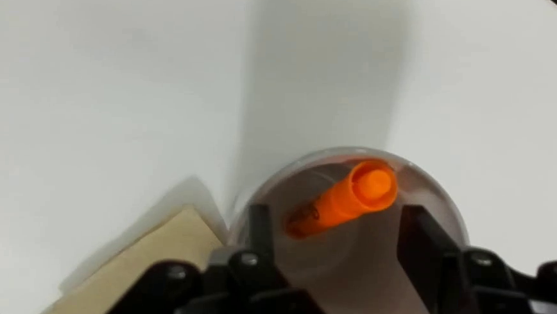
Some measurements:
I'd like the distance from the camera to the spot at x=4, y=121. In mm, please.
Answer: approx. 272 millimetres
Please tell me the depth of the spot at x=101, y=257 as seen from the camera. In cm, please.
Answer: approx. 27.7 centimetres
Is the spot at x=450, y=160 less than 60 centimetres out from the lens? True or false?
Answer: true
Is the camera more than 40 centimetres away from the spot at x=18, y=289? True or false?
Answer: false
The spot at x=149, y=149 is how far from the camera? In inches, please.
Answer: approx. 11.1 inches
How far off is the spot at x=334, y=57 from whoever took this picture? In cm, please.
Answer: approx. 29.5 centimetres
